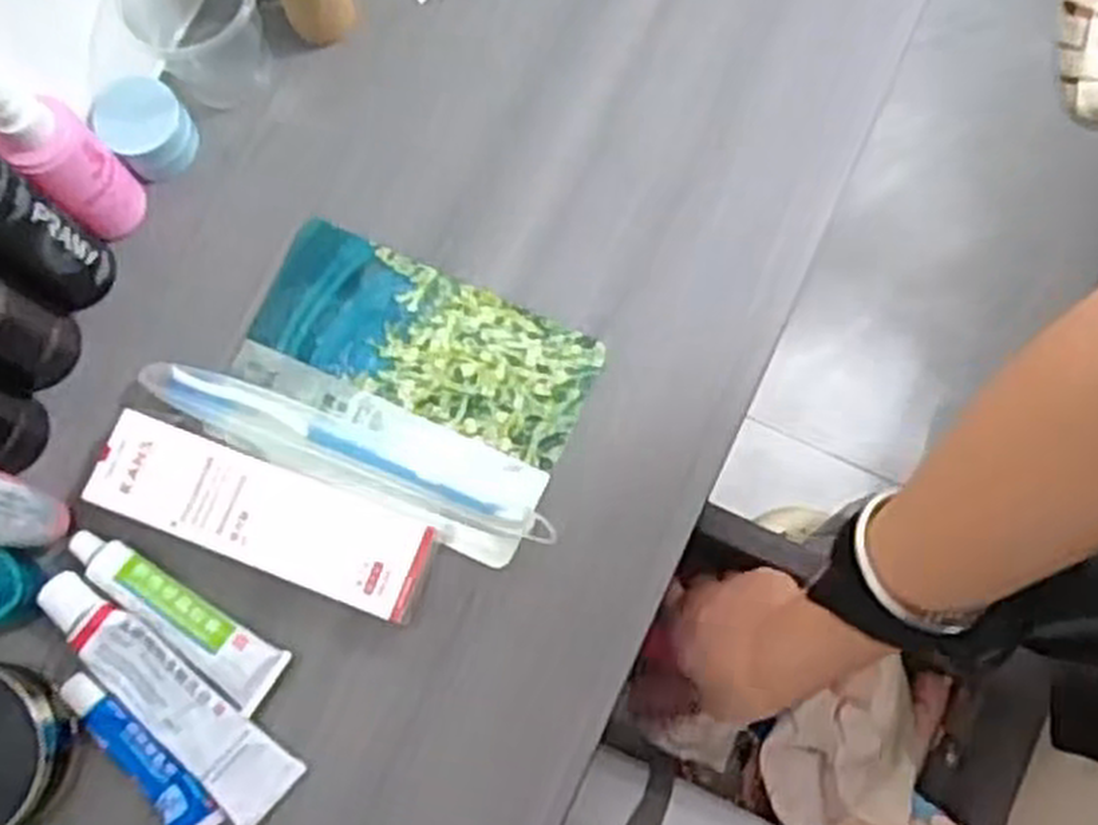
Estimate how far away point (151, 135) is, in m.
0.524
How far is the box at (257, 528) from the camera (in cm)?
49.2
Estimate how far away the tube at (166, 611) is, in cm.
48.8
